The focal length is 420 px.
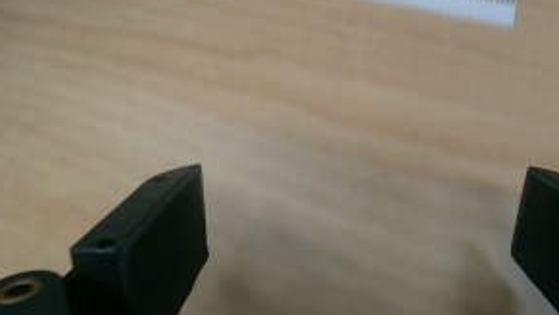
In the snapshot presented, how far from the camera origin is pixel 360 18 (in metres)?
0.156

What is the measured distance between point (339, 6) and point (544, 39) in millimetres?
75

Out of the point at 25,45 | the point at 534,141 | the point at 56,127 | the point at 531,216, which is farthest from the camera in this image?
the point at 25,45

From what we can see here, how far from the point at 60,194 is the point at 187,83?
0.053m

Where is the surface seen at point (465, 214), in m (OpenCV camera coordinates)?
(0.052, 0.016, 0.112)

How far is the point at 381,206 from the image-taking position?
4.57 inches

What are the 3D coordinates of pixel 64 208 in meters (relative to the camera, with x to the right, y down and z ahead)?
(-0.063, 0.015, 0.128)

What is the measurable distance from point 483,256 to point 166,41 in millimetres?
131

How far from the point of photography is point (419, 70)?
0.140 meters

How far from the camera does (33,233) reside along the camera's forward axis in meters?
0.125

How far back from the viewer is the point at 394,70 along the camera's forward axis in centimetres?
14.1

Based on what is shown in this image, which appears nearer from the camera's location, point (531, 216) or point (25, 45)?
point (531, 216)

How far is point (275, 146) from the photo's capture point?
0.131m

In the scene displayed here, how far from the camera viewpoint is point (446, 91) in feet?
0.440

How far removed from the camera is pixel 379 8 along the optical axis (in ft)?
0.517

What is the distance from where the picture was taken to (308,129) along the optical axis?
0.435ft

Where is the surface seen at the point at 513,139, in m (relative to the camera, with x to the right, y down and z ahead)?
(0.072, -0.006, 0.122)

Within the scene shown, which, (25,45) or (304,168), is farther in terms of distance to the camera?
(25,45)

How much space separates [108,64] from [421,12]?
11.6 centimetres

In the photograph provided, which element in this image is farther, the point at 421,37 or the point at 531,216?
the point at 421,37

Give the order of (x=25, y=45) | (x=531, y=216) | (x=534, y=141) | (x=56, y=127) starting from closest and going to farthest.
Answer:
(x=531, y=216)
(x=534, y=141)
(x=56, y=127)
(x=25, y=45)

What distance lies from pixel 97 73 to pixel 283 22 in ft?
0.227
